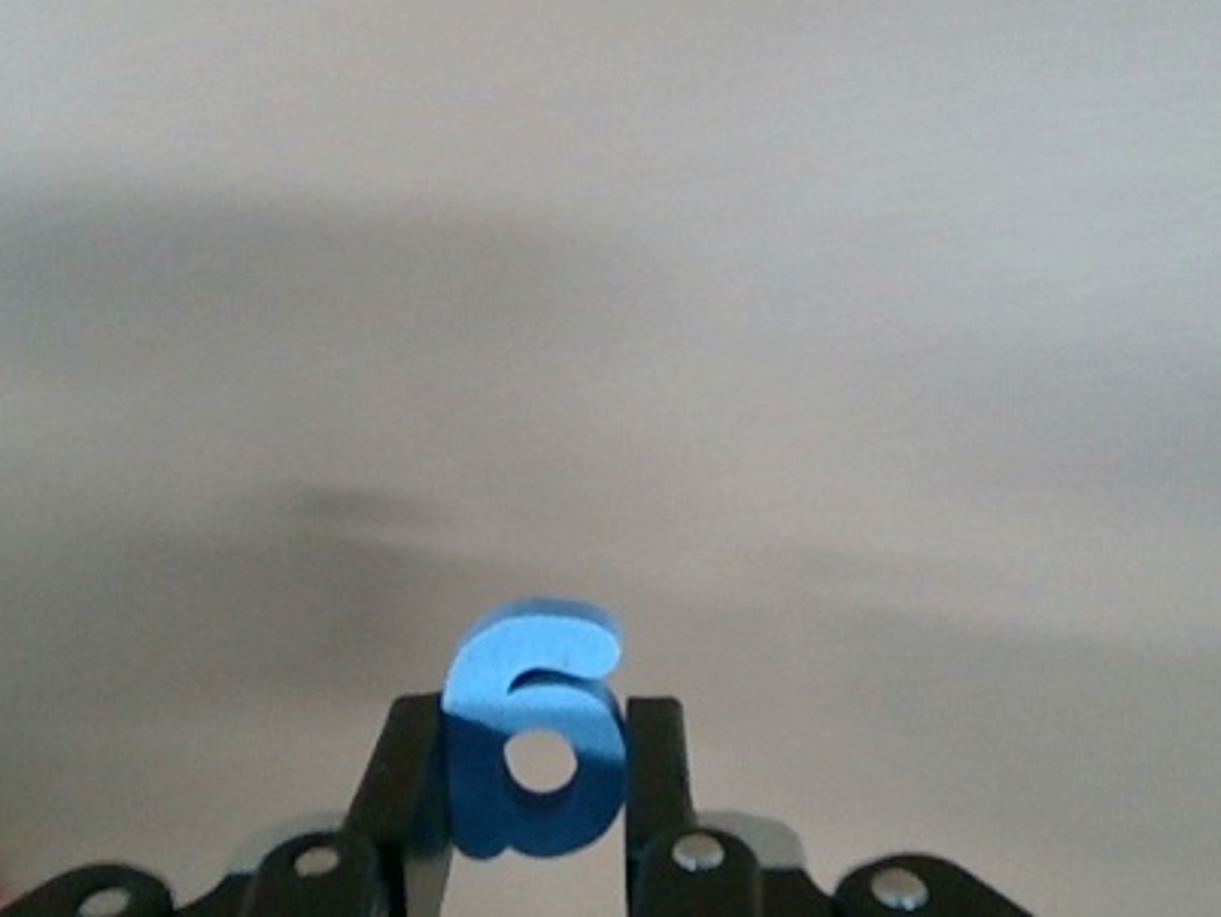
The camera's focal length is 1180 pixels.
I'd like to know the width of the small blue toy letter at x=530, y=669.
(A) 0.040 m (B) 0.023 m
B
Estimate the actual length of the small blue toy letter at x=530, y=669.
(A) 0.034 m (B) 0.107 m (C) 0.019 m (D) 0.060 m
A
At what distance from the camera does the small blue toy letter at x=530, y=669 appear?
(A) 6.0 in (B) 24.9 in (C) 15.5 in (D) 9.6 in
A
